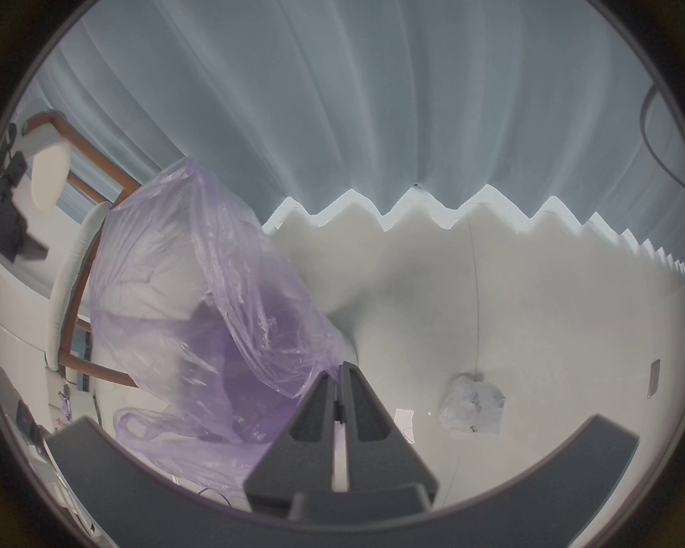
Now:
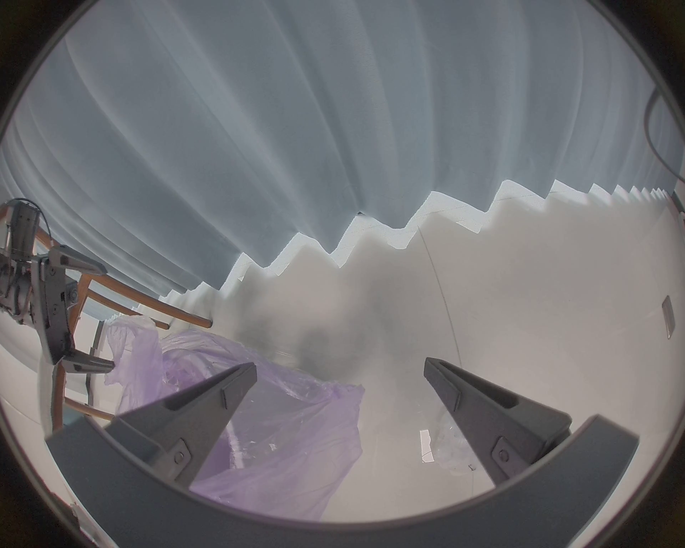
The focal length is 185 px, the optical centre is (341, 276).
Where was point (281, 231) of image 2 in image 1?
[336, 183]
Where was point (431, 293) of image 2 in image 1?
[467, 274]
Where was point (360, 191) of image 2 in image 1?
[425, 165]
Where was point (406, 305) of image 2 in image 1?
[443, 279]
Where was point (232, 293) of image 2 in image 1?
[270, 234]
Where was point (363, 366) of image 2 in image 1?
[393, 323]
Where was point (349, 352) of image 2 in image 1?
[383, 309]
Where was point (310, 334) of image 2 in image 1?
[349, 285]
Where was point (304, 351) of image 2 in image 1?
[340, 300]
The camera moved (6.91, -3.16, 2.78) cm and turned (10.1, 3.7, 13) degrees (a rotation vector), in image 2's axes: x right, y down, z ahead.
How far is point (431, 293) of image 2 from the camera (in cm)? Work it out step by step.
Same point in image 1: (467, 274)
Lens distortion: too large to triangulate
Estimated depth: about 33.7 cm
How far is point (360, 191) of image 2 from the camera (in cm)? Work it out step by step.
Same point in image 1: (425, 165)
Lens distortion: too large to triangulate
Estimated depth: about 38.3 cm
